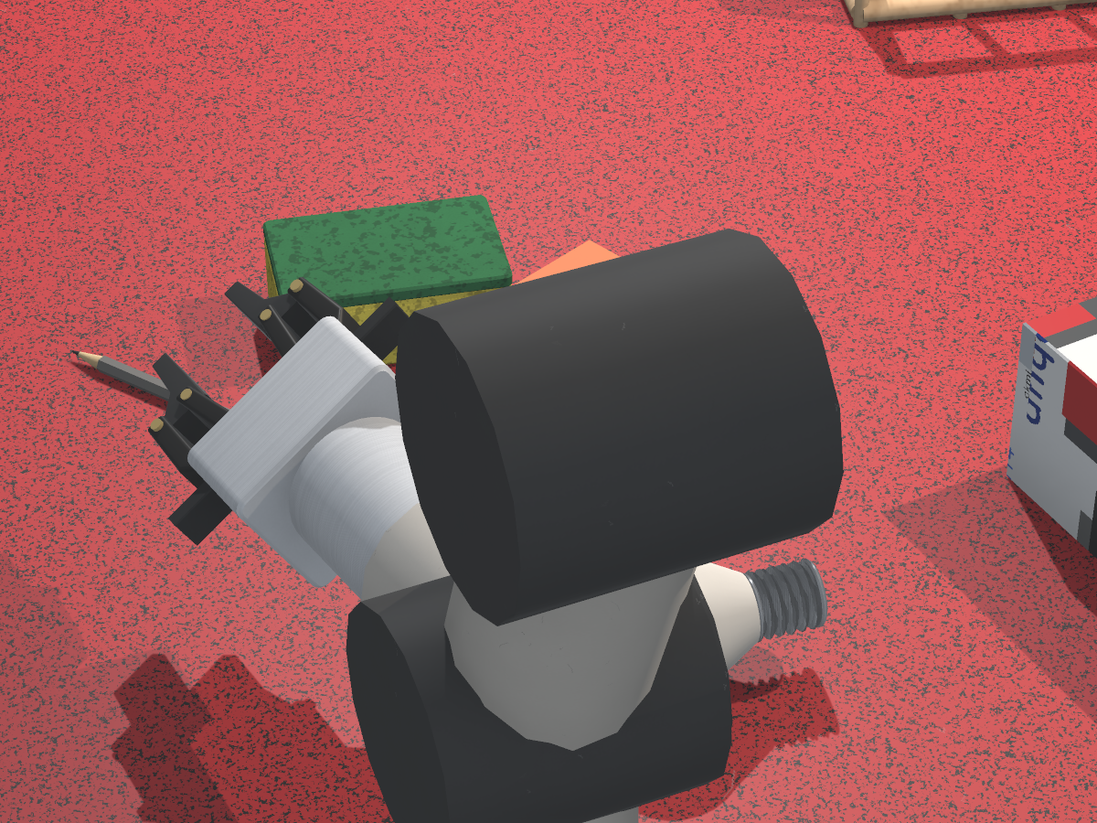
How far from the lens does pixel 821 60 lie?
4.790ft

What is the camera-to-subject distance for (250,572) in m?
1.17

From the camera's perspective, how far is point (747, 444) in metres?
0.74

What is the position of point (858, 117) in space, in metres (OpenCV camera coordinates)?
(0.140, -0.133, 1.421)

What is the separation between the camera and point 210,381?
1.27m

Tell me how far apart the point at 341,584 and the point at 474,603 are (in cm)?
40.8

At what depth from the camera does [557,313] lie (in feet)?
2.42

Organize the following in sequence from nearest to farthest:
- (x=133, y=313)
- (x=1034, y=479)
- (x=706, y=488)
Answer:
1. (x=706, y=488)
2. (x=1034, y=479)
3. (x=133, y=313)

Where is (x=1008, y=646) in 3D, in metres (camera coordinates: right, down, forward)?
(0.167, 0.085, 1.139)

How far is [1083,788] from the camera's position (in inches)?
42.59

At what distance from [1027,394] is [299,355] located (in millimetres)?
289

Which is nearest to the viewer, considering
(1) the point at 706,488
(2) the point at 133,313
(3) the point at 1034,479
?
(1) the point at 706,488

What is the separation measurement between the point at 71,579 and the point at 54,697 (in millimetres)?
64

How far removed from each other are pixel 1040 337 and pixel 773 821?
0.718 feet

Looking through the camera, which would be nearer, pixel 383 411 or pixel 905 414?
pixel 383 411

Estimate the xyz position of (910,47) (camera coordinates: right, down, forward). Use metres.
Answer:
(0.169, -0.170, 1.469)

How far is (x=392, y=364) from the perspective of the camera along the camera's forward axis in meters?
1.28

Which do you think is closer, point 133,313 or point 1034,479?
point 1034,479

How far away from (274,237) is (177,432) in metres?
0.19

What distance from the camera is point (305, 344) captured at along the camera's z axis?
3.518 ft

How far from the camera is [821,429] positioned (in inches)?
29.24

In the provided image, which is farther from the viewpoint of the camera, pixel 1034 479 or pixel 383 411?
pixel 1034 479

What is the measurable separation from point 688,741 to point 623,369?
169 millimetres
